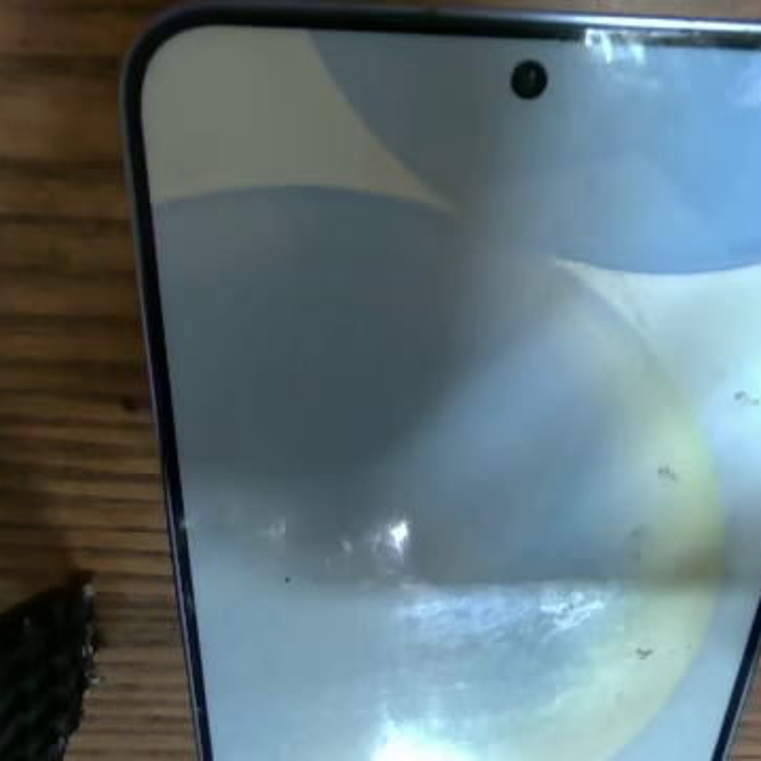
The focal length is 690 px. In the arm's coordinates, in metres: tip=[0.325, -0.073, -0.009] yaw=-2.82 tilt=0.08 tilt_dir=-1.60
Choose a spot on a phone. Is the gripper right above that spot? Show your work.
Phone: at (512, 229)
Spot straight below the gripper: (415, 625)
Gap right in the picture ≈ 0.009 m
Gap up in the picture ≈ 0.055 m
Picture right, in the arm's axes = (cos(yaw), sin(yaw)) = (cos(-2.82), sin(-2.82)) = (-0.949, -0.316)
Picture up, in the arm's axes = (-sin(yaw), cos(yaw)) = (0.316, -0.949)
Move = gap right × picture right + gap up × picture up = 0.009 × (-0.949, -0.316) + 0.055 × (0.316, -0.949) = (0.009, -0.055) m
Target = tip + move = (0.325, -0.073) + (0.009, -0.055) = (0.334, -0.128) m
Distance to move = √(0.009² + (-0.055)²) = 0.056 m
Lined up (within 0.02 m)? 0.056 ≥ 0.02, so no
